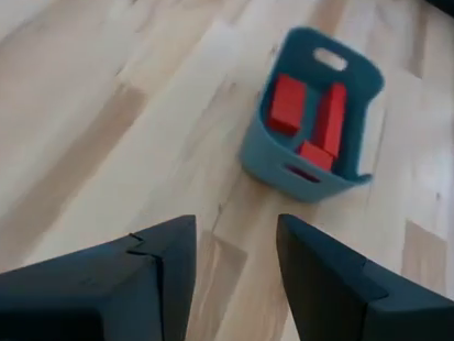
lateral move to align with the teal tray located at (x=273, y=156) (inches) = right 1.6
approach-axis distance from the fingertips to the teal tray located at (x=273, y=156) (inches) = 6.2
